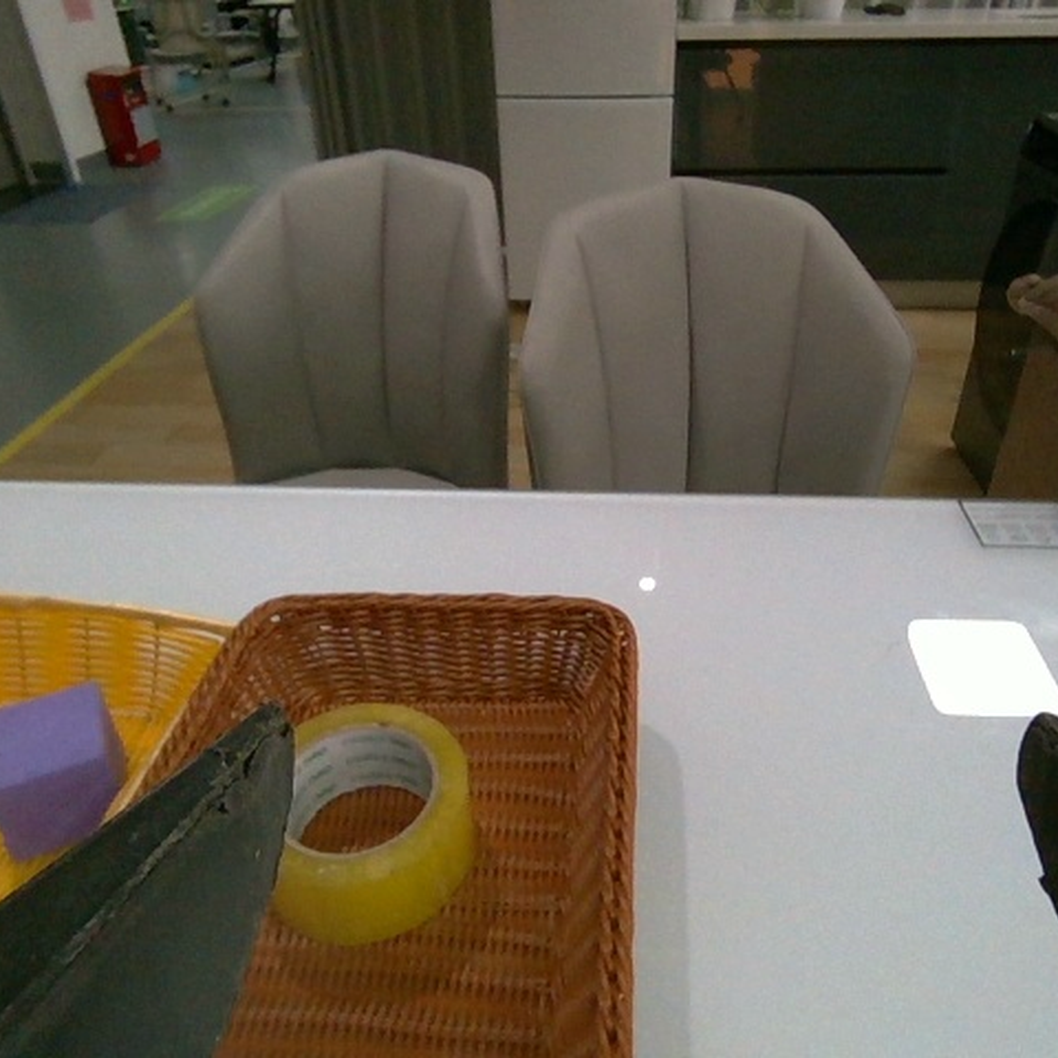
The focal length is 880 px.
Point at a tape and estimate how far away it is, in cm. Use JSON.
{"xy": [347, 898], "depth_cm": 39.8}
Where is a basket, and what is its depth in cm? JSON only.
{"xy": [523, 968], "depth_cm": 41.3}
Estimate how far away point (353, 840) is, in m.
0.470
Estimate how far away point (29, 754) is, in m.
0.450
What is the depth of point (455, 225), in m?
1.105
